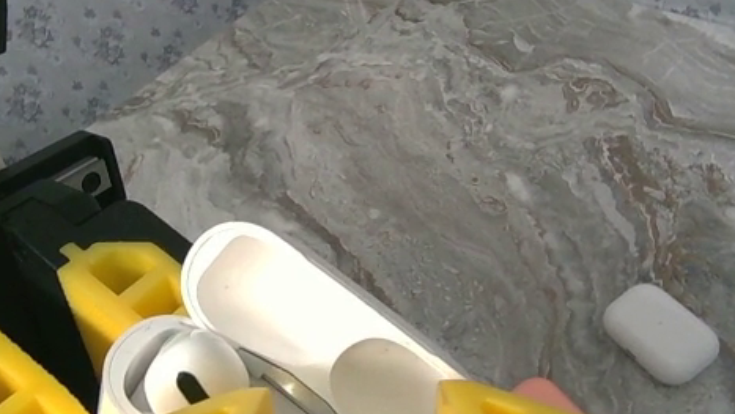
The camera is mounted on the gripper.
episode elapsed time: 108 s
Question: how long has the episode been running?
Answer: The episode has been running for 108 s.

Question: Homework: in the wrist camera image, how far above or below the gripper axis is the white charging case at (142, 370)? Reply in plain English.
Answer: Should be 0.003 m up.

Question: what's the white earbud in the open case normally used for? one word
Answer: Listening

Question: how much further does the gripper need to advance to be level with the closed white case at (660, 332)
Reply in plain English.
Answer: 0.212 m.

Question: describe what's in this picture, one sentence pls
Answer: Yellow gripper fingers are at an open white earbud case with an earbud in it, over a grey marbled surface where a small closed white case also sits.

